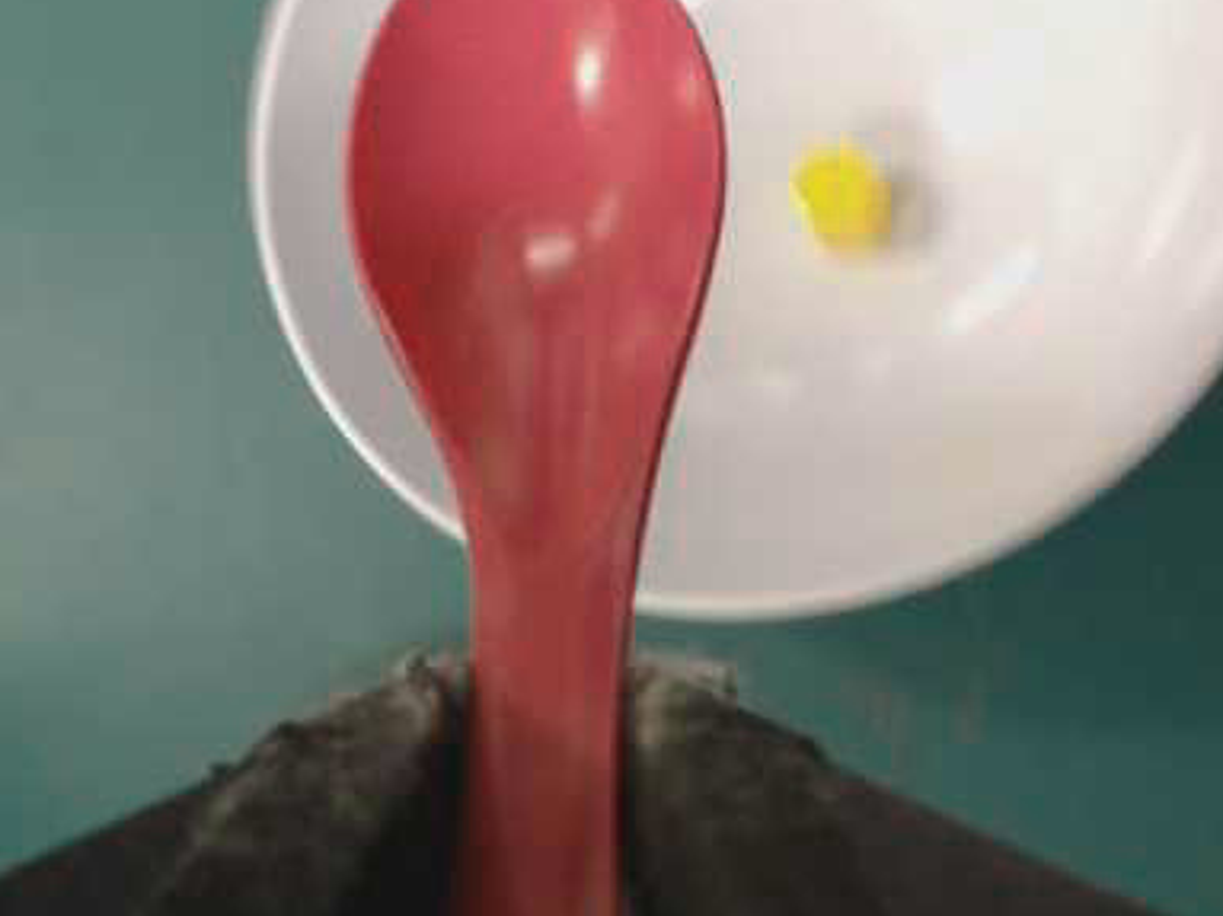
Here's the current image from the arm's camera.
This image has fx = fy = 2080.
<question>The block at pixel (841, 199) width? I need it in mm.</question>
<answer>13 mm</answer>
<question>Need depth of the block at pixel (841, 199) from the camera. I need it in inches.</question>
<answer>12.8 in</answer>
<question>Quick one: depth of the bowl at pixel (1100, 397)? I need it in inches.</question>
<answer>11.5 in</answer>
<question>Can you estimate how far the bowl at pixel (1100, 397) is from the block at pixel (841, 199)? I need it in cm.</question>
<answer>5.8 cm</answer>
